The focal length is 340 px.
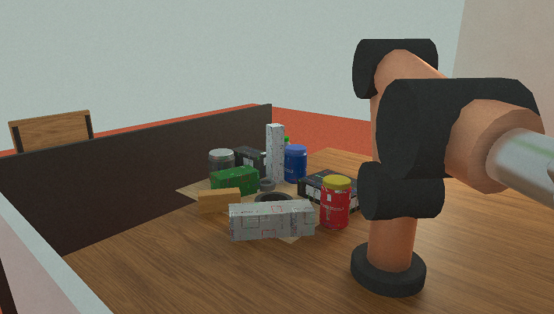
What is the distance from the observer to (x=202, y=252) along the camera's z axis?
724 millimetres

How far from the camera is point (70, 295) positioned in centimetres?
33.0

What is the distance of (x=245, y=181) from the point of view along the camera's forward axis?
97.9 centimetres

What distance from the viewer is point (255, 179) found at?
998mm

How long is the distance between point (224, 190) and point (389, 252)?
45.9cm

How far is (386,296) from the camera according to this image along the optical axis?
602 mm

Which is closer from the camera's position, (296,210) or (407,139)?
(407,139)

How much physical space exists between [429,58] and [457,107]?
29.8 cm

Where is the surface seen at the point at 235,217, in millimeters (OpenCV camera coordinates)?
(-91, 135, 749)

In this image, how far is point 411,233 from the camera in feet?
1.96

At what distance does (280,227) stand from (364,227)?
0.21 m

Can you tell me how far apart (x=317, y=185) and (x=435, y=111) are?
0.65 meters

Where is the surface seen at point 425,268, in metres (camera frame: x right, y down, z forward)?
(0.270, 0.204, 0.629)

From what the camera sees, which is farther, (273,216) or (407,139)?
(273,216)

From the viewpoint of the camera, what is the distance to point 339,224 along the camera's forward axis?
80.8 cm

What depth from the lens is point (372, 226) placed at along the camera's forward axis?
2.038ft

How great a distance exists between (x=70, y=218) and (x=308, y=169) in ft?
2.55

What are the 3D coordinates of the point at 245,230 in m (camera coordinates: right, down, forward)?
(-0.070, 0.165, 0.763)

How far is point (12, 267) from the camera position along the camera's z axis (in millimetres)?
543

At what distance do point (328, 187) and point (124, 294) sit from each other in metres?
0.47
